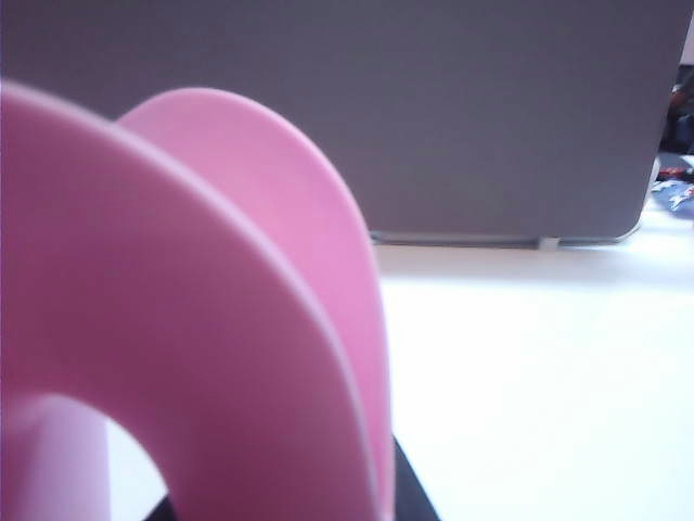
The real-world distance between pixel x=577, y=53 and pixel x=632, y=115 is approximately 0.104 metres.
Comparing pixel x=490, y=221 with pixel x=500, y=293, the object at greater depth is pixel x=490, y=221.
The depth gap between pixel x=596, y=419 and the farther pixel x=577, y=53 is 0.196 metres.
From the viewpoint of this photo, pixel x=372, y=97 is 0.561 metres away.
